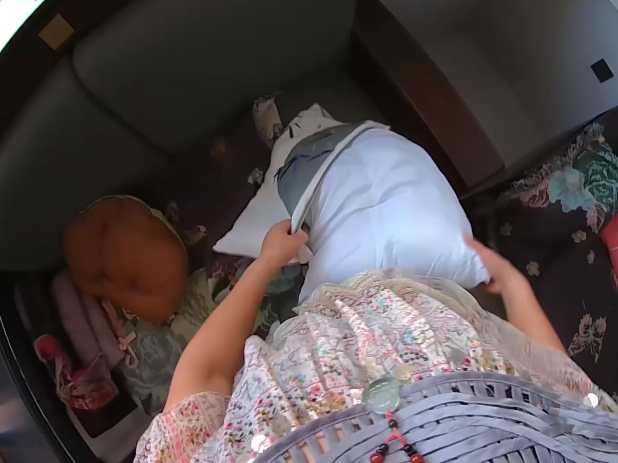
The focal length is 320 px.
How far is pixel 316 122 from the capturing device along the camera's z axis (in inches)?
33.33

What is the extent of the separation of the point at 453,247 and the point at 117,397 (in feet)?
3.325

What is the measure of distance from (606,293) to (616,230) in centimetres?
24.8

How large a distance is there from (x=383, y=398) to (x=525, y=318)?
1.055 ft

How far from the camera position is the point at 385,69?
2.518 feet

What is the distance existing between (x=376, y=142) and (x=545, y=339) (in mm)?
476

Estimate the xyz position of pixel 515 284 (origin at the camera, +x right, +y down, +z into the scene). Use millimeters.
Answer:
(315, 80, 405)

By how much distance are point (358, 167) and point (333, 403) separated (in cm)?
45.7

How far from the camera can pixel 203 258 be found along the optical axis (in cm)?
84.9

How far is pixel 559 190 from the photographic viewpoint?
2.177ft

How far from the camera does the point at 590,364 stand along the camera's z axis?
0.752m

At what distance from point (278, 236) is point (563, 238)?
2.879ft

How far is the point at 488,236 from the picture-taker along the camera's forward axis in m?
0.916

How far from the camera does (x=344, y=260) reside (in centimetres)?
50.1

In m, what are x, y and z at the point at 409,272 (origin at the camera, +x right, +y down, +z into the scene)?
(0.157, 0.064, 0.472)

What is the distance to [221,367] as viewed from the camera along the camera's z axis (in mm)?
340

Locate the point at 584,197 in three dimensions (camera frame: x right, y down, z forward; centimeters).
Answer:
(77.4, -11.4, 64.4)

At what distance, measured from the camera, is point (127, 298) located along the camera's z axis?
798 millimetres
